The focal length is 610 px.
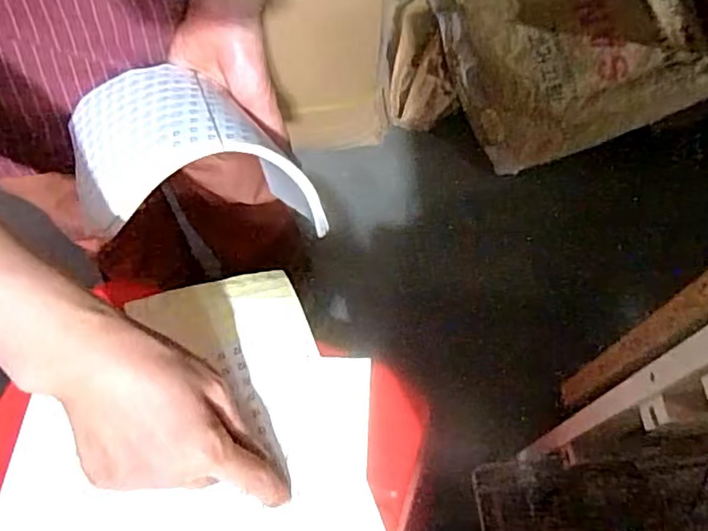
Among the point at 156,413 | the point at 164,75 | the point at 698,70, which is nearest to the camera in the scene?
the point at 156,413

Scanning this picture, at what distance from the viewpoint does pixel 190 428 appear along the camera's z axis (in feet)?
1.077

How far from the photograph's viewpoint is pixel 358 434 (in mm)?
427

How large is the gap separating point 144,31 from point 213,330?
0.773ft

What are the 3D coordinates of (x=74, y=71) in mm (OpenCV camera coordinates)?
(-217, -151, 479)

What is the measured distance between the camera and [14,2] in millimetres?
424

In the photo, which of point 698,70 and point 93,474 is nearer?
point 93,474

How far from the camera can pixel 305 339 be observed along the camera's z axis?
0.457m

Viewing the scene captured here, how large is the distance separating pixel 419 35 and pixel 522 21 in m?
0.176

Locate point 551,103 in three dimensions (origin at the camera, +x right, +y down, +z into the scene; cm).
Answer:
(33.6, -27.6, 103.7)

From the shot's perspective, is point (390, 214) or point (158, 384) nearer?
point (158, 384)

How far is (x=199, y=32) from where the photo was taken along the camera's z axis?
1.529 feet

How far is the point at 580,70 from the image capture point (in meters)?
1.028

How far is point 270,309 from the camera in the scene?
0.467 meters

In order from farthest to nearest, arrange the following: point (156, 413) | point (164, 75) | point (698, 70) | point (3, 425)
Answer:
point (698, 70) → point (164, 75) → point (3, 425) → point (156, 413)

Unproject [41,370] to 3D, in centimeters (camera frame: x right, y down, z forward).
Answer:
(-15.8, 5.3, 31.3)

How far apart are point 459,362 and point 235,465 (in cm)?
79.0

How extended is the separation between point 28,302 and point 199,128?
170 mm

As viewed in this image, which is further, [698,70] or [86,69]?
[698,70]

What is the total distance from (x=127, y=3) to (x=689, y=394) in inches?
17.09

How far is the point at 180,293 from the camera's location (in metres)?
0.466

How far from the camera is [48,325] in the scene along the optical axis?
1.009 feet
